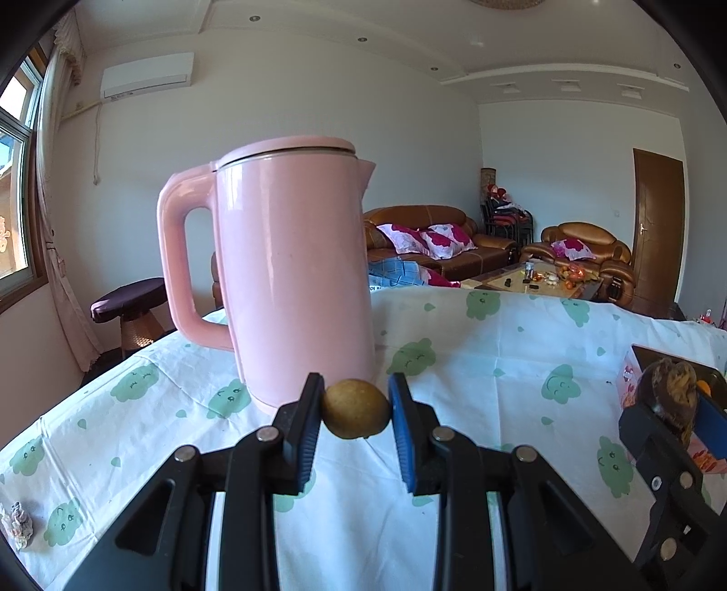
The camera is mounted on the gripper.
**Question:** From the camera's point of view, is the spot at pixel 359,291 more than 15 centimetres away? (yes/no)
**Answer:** Yes

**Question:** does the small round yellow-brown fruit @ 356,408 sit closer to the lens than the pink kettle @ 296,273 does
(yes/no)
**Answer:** Yes

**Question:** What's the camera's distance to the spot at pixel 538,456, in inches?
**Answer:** 2.4 inches

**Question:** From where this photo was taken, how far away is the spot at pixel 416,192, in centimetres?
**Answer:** 313.2 centimetres

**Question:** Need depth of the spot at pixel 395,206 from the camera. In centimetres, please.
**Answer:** 279.6 centimetres

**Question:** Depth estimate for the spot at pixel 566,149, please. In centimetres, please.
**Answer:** 263.2 centimetres

